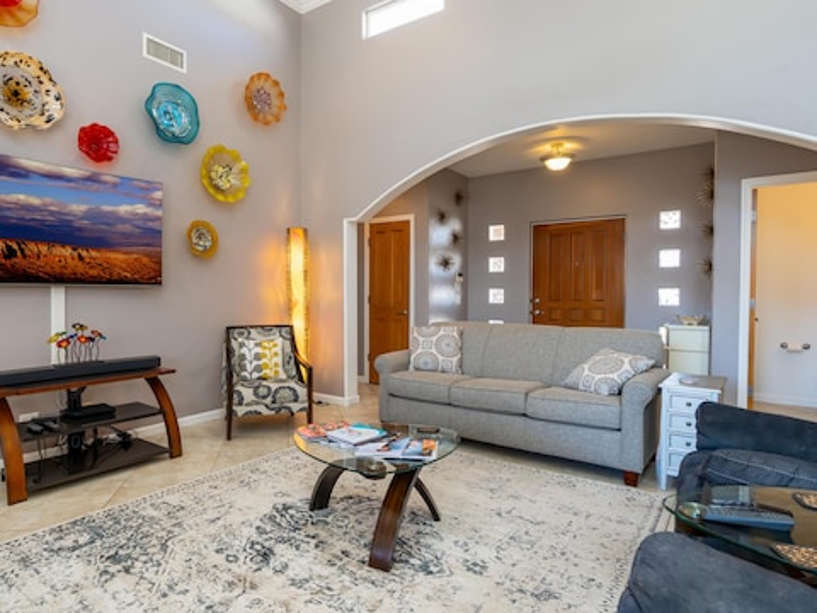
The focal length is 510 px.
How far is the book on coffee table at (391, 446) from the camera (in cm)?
239.5
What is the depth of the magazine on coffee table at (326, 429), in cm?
268.6
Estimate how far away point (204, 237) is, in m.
4.492
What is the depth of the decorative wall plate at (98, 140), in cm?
372.5
